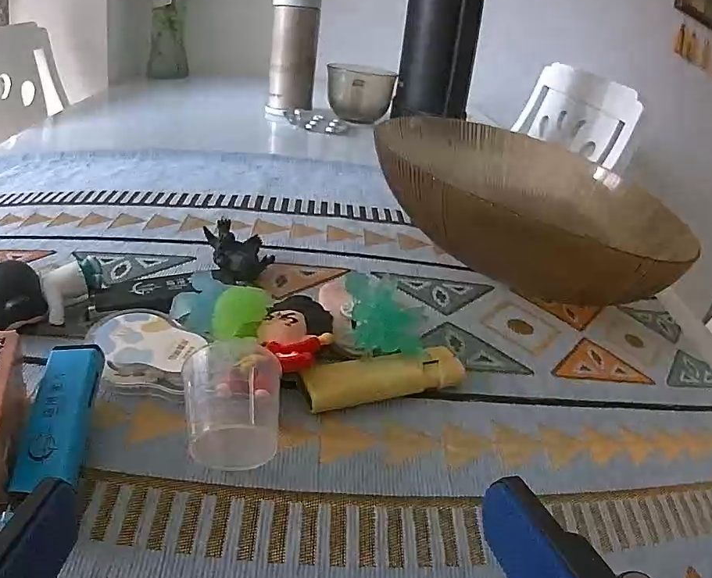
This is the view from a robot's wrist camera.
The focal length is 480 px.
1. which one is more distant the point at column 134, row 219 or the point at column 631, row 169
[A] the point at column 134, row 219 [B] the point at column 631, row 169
B
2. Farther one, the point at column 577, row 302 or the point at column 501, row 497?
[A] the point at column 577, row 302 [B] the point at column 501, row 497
A
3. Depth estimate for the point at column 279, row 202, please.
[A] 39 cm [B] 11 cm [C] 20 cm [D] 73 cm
A
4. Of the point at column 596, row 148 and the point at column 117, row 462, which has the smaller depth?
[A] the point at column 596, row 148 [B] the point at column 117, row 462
B
